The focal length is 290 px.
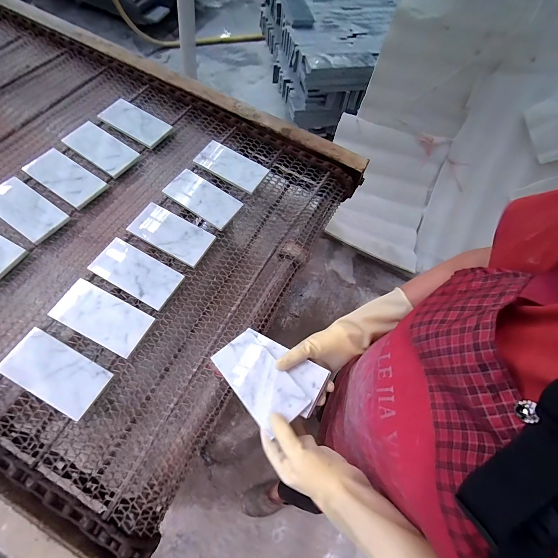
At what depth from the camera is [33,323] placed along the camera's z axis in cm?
49.2

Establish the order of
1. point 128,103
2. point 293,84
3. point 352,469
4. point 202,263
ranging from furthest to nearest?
point 293,84 → point 128,103 → point 202,263 → point 352,469

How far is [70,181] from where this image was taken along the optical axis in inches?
23.42

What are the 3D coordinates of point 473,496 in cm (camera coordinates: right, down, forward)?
(13.1, 14.6, 19.3)

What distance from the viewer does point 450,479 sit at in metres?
0.230

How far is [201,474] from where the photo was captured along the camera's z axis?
1.059m

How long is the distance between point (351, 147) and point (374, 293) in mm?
848

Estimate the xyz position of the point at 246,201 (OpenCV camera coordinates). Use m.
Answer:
(-0.071, -0.172, 0.633)

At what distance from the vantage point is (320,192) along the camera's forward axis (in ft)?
2.225

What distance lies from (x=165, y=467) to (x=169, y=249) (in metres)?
0.365

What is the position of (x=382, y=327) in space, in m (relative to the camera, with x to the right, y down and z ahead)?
(0.163, 0.077, 0.452)

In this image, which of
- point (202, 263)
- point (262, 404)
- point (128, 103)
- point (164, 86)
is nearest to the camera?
point (262, 404)

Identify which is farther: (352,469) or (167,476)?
(167,476)

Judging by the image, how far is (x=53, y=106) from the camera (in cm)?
71.4

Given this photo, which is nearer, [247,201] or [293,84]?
[247,201]

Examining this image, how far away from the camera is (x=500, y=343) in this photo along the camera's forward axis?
22.5 cm

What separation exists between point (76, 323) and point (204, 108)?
0.611 metres

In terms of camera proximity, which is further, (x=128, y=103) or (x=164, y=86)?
(x=164, y=86)

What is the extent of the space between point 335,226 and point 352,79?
1.155 m

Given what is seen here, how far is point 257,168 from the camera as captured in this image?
675mm

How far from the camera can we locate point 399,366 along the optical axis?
0.310 m

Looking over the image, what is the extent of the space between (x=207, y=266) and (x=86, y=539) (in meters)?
0.434

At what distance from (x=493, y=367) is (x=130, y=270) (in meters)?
0.544
